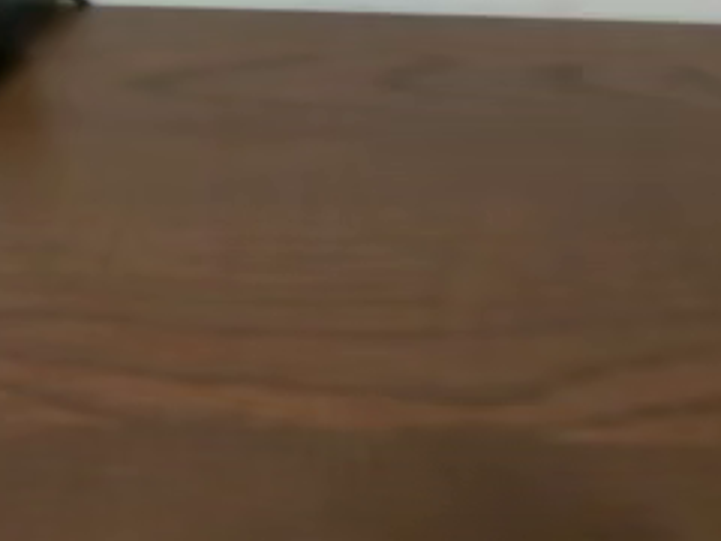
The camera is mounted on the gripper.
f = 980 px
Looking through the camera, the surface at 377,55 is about 542 millimetres away.
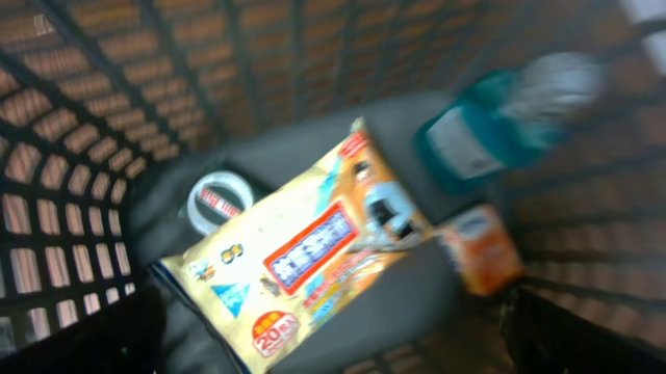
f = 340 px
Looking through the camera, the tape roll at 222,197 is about 301 millimetres away.
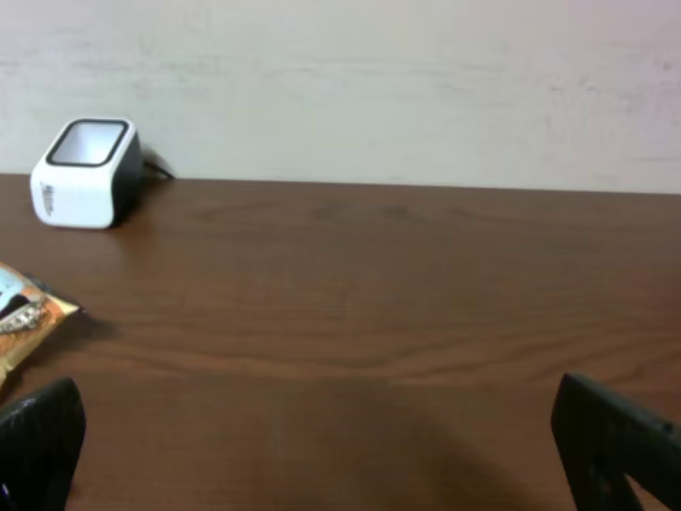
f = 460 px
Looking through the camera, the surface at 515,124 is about 570 millimetres away.
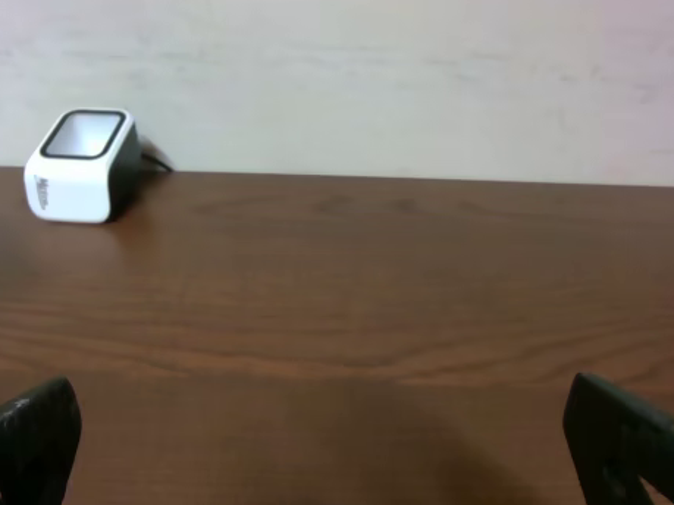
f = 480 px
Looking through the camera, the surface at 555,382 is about 322 millimetres away.
